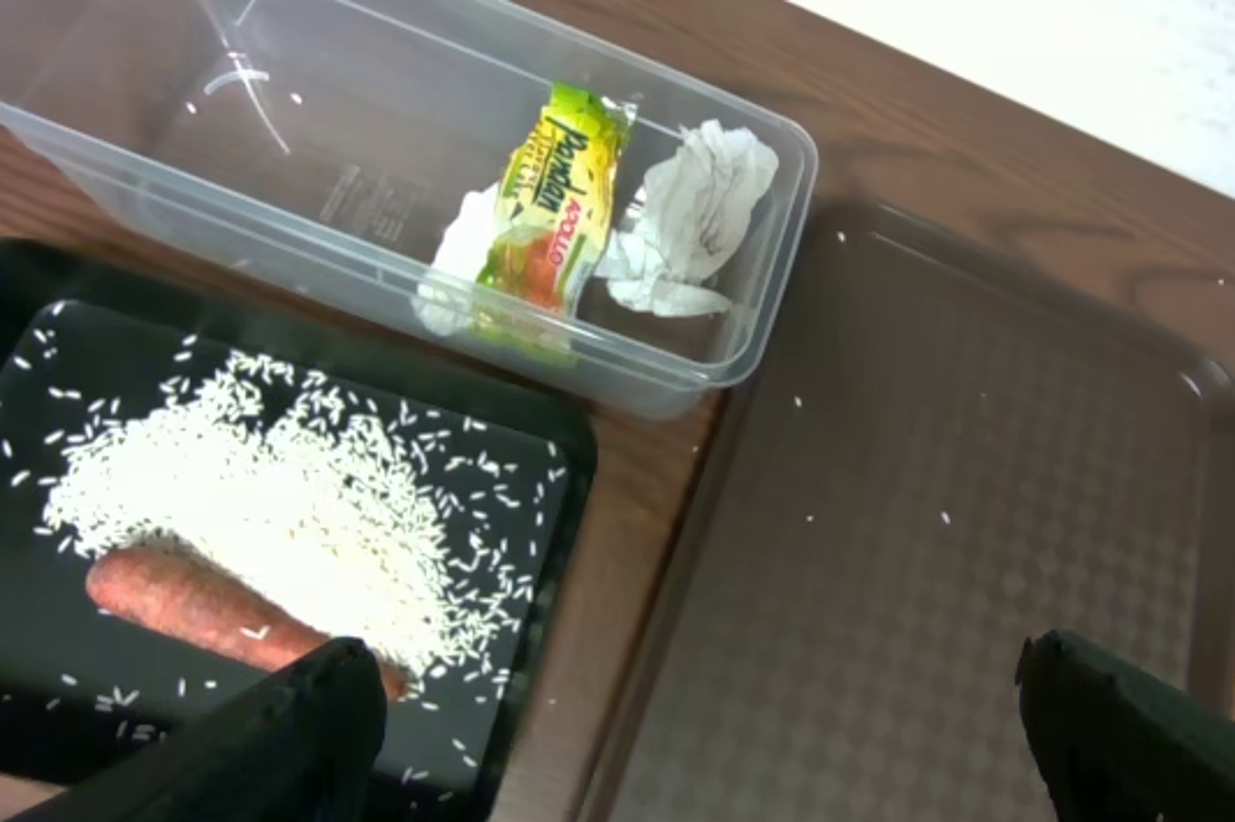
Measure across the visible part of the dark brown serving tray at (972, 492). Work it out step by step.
Physical size ~ 30.6 cm
Opposite edges: (696, 501), (1229, 695)
Size in pixels = sqrt((1229 - 696)**2 + (695 - 501)**2) = 567 px
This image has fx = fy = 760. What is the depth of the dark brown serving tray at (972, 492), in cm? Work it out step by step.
Depth = focal length * physical size / size in pixels = 760 * 30.6 / 567 = 41.0 cm
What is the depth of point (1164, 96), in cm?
46.6
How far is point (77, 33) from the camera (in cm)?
31.5
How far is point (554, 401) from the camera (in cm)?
36.1
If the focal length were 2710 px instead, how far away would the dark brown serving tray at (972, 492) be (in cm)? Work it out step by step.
Depth = focal length * physical size / size in pixels = 2710 * 30.6 / 567 = 146.3 cm
